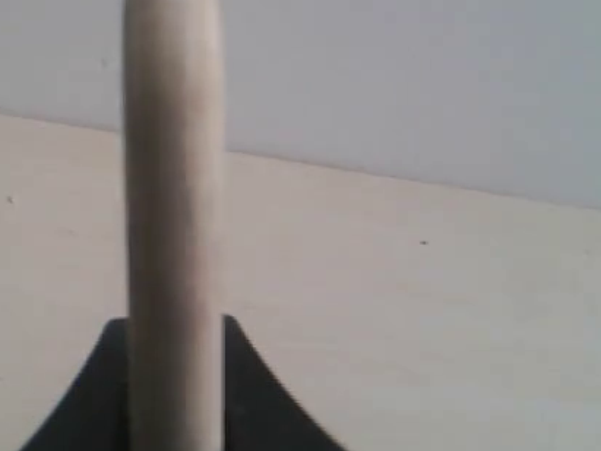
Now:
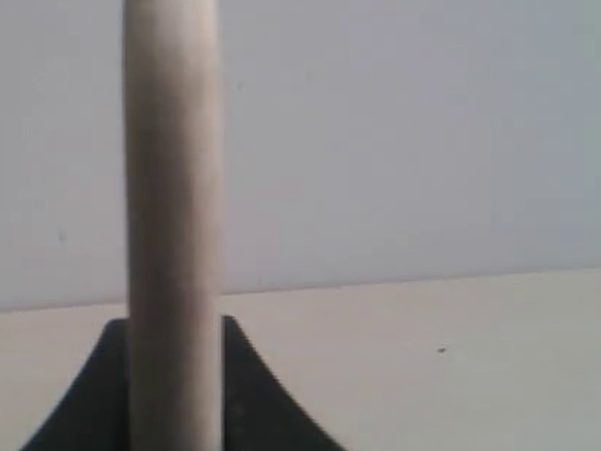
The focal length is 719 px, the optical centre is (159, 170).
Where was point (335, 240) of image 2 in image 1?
[355, 130]
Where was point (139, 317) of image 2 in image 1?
on the gripper
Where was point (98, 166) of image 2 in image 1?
hidden
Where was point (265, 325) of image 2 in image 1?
[273, 190]
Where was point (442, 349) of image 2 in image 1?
[427, 246]
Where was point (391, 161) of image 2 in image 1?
[431, 67]
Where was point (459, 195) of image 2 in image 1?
[482, 115]
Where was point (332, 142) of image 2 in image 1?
[383, 35]
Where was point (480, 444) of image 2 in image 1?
[443, 328]
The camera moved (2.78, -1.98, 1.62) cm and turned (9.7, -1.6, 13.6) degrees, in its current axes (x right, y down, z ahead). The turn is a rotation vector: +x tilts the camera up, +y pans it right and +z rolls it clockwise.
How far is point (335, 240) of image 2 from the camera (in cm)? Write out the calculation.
In image 1: (355, 130)
Lens distortion: small
Without the rotation = (355, 130) rotated by (-9.7, 1.6, -13.6) degrees = (376, 203)
Parallax in x = 376 - 335 = 41 px
Pixels from centre = 376 - 159 = 217 px
Depth = (focal length × move right - pixels from centre × move ahead) / parallax = (719 × 2.78 - 217 × 1.62) / 41 = (1998.82 - 351.54) / 41 = 1647.28 / 41 = 40.2 cm
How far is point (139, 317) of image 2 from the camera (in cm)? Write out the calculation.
In image 1: it moves with the camera, so can't triangulate
Depth ≈ 7.6 cm
